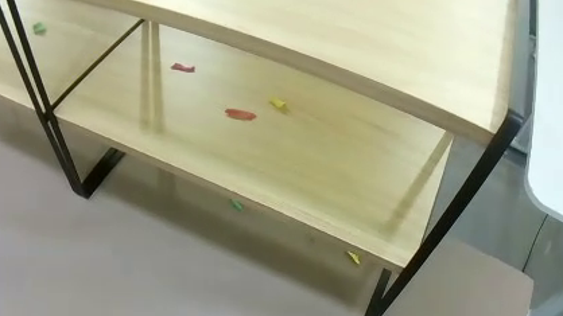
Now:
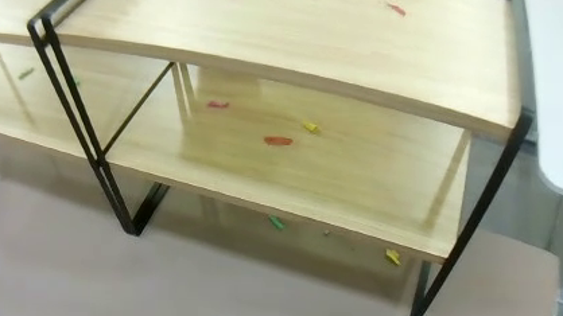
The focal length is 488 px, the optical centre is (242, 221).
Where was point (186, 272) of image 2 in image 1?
[131, 243]
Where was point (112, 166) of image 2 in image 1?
[62, 122]
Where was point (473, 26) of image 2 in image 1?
[469, 13]
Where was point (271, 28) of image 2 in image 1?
out of view
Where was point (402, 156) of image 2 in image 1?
[374, 149]
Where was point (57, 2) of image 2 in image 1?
out of view
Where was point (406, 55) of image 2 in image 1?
[383, 34]
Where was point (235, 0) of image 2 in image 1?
out of view
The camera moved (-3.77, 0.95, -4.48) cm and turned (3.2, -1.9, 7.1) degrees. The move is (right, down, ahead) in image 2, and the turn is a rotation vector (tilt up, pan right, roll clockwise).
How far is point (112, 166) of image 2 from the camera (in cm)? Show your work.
Same point in image 1: (62, 122)
Lens distortion: too large to triangulate
Depth ≈ 55.2 cm
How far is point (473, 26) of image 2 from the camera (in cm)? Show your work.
Same point in image 1: (469, 13)
Lens distortion: too large to triangulate
Depth ≈ 36.5 cm
